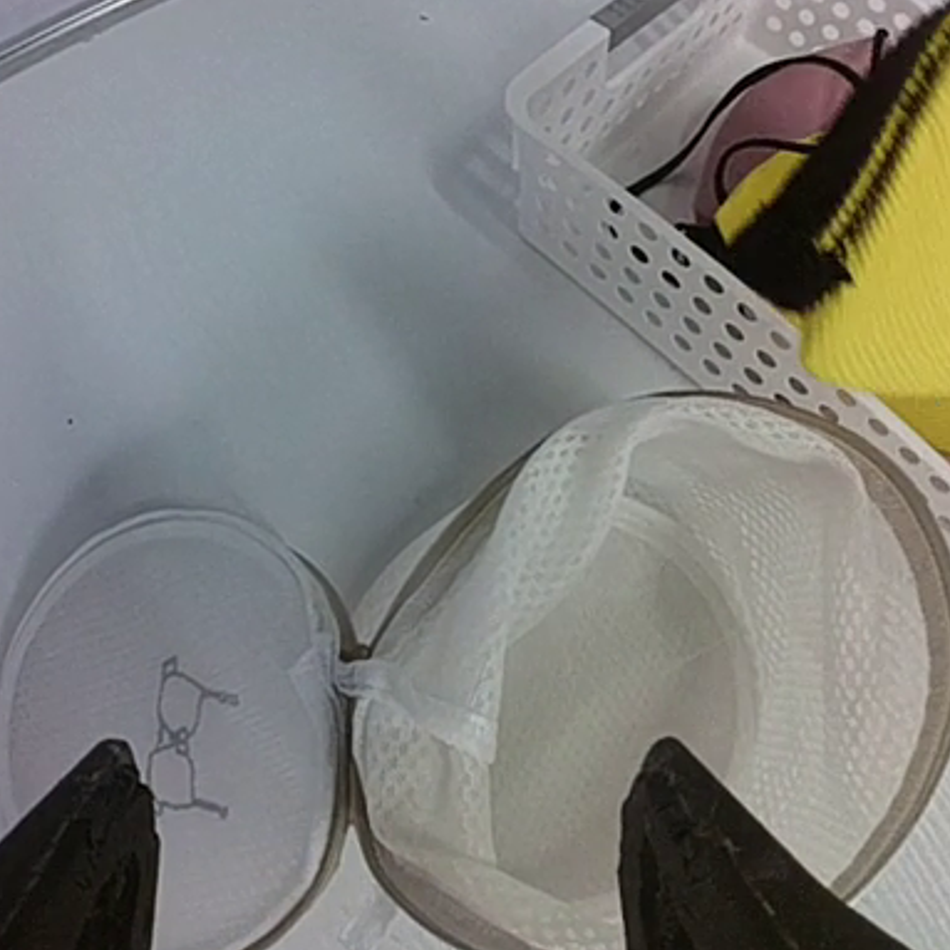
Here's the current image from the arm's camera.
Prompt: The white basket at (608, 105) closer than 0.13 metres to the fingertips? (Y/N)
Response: N

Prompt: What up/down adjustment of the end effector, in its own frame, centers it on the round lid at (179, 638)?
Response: down 0.126 metres

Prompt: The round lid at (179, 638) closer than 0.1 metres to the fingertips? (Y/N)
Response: N

